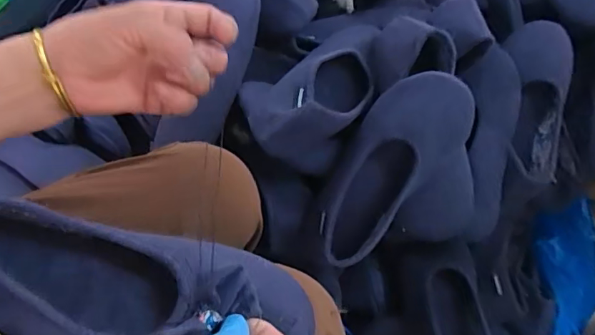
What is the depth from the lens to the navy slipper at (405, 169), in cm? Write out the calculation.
Edge pixels: (421, 72), (420, 240)
Real size across the view ≈ 17.9 cm
Apparent size = √((421 - 420)² + (240 - 72)²) = 168 px
Focal length ≈ 490 px
Distance from the camera = focal length × real size / apparent size = 490 × 17.9 / 168 = 52.2 cm
